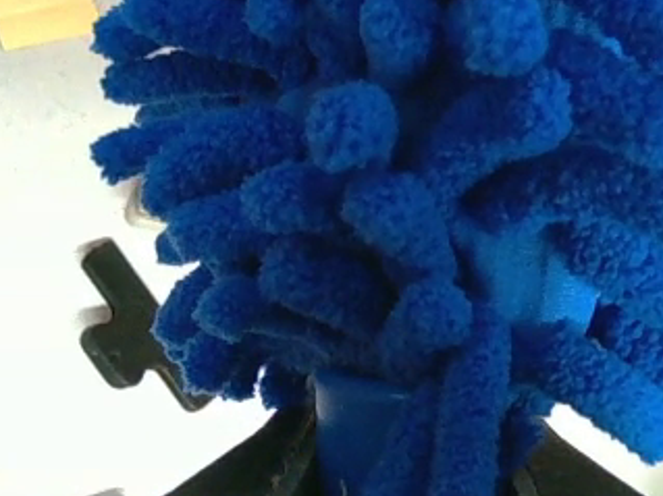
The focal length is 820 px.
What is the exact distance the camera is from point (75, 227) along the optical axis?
0.439 m

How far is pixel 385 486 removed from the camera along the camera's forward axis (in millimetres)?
94

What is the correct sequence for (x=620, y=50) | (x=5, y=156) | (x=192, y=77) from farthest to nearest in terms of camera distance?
(x=5, y=156)
(x=192, y=77)
(x=620, y=50)

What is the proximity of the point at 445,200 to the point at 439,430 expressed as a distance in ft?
0.086

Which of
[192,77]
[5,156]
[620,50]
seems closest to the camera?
[620,50]

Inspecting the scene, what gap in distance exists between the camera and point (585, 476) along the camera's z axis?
0.090 metres

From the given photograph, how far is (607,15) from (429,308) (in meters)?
0.035

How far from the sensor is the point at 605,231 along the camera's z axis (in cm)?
8.8

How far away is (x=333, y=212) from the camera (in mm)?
89

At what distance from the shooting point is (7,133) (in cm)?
43.3

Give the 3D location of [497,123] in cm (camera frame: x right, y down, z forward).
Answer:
(1.7, -1.2, 8.1)

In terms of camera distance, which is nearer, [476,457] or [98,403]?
[476,457]

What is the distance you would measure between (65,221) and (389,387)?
372 mm

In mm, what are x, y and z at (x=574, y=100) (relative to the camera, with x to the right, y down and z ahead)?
(25, -15, 81)

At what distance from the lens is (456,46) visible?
0.082 m

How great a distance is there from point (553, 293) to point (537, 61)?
27 mm

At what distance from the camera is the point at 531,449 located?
0.322ft

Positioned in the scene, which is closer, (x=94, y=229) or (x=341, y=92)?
(x=341, y=92)

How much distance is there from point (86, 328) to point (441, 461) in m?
0.361

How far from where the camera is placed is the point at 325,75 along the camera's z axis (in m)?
0.091

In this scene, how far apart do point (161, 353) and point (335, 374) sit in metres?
0.355

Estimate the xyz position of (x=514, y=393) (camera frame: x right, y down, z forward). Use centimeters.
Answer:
(2.2, 1.7, 9.5)

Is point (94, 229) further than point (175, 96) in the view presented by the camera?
Yes
